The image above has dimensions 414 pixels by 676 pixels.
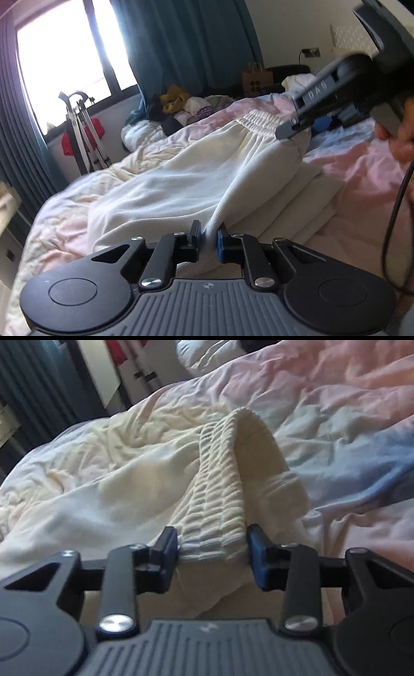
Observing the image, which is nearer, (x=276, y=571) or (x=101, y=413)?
(x=276, y=571)

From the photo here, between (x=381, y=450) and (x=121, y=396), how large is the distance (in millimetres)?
1176

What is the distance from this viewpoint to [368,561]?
0.083 metres

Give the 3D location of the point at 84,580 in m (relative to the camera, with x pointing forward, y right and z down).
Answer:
(0.089, -0.036, 0.023)

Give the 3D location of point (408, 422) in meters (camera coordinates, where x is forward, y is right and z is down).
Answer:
(0.305, 0.235, -0.091)

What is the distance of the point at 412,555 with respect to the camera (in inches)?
7.72

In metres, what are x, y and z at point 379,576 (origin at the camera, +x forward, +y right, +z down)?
(0.079, 0.048, 0.021)

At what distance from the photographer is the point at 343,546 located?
234mm

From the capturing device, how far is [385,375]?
36.9 centimetres

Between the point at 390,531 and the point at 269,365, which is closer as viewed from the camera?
the point at 390,531

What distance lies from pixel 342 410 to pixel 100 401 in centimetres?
83.2

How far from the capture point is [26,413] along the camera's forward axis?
5.545ft

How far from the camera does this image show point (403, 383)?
350 mm

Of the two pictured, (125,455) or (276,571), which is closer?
(276,571)

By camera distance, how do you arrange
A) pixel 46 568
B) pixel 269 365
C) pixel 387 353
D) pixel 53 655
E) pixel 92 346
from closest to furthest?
pixel 53 655
pixel 46 568
pixel 387 353
pixel 269 365
pixel 92 346

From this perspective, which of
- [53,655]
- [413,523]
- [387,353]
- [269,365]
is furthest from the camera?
[269,365]

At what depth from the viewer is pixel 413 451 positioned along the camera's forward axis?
274 millimetres

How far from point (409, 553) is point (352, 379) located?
0.313 meters

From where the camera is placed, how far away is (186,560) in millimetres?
126

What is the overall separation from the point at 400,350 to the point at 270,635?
0.509m

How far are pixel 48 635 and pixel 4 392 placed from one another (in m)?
2.121

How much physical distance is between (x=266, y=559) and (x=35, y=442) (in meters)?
2.094

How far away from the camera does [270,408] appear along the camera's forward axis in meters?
0.433
